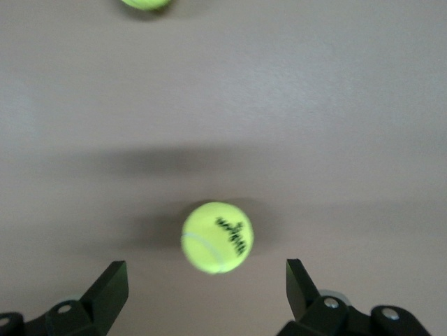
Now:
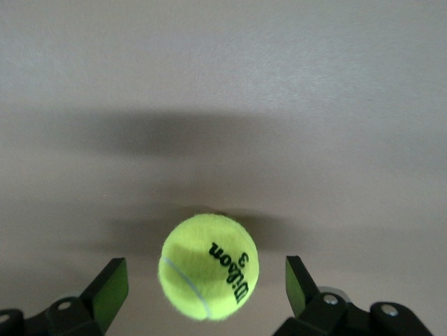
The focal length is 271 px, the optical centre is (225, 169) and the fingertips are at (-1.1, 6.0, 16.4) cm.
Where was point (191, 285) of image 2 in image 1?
[206, 247]
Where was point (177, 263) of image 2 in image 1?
[195, 234]
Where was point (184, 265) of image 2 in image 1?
[200, 234]
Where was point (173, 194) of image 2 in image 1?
[182, 196]
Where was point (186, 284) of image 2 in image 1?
[203, 246]
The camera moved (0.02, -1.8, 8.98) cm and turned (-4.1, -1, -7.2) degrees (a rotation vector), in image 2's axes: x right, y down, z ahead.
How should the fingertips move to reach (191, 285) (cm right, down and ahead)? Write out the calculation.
Same point in image 1: (206, 247)
Lens distortion: small
Corrected for the turn = (206, 247) rotated by (4.1, 1, 7.2) degrees = (203, 224)
Shift in y = 224 - 285 = -61 px
Pixels from centre = 224 - 169 = 55 px
Depth = (focal length · move down - pixels from centre · move ahead) / shift = (271 · (-1.8) - 55 · 8.98) / (-61) = (-487.8 - 493.9) / (-61) = -981.7 / (-61) = 16.1 cm
Right of the camera = (x - centre x) · depth / focal length = (191 - 225) · 16.1 / 271 = -2.0 cm
Down from the camera = (y - centre y) · depth / focal length = (285 - 169) · 16.1 / 271 = 6.9 cm
From the fingertips = (right, down, depth) - fingertips = (-2.0, 6.9, 16.1) - (-1.1, 6.0, 16.4) = (-0.9, 0.9, -0.3) cm
If I closed now, would that point be between the fingertips? yes
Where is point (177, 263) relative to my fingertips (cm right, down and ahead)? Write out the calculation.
Same point in image 1: (195, 234)
Lens distortion: small
Corrected for the turn = (195, 234) rotated by (4.1, 1, 7.2) degrees = (194, 210)
Shift in y = 210 - 263 = -53 px
Pixels from centre = 210 - 169 = 41 px
Depth = (focal length · move down - pixels from centre · move ahead) / shift = (271 · (-1.8) - 41 · 8.98) / (-53) = (-487.8 - 368.18) / (-53) = -855.98 / (-53) = 16.2 cm
Right of the camera = (x - centre x) · depth / focal length = (177 - 225) · 16.2 / 271 = -2.9 cm
Down from the camera = (y - centre y) · depth / focal length = (263 - 169) · 16.2 / 271 = 5.6 cm
From the fingertips = (right, down, depth) - fingertips = (-2.9, 5.6, 16.2) - (-1.1, 6.0, 16.4) = (-1.8, -0.4, -0.2) cm
If I closed now, would that point be between the fingertips? yes
